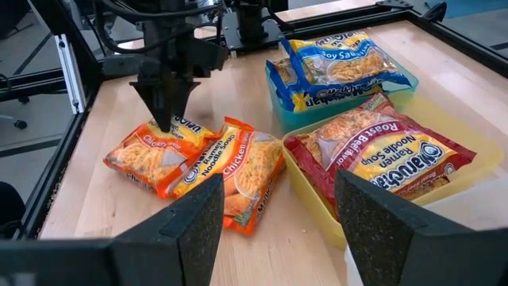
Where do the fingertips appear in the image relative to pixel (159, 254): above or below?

Above.

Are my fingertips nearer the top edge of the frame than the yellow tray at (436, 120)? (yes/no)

No.

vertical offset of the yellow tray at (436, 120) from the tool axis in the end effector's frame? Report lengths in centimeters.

Down 3 centimeters.

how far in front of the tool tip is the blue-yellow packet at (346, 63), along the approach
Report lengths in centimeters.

24 centimeters.

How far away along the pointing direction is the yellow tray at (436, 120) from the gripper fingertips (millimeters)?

201 millimeters.

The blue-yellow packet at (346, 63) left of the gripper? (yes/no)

No.

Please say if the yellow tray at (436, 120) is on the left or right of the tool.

Right.

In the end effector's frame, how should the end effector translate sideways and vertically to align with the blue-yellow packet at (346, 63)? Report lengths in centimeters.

Right 10 centimeters, then up 4 centimeters.

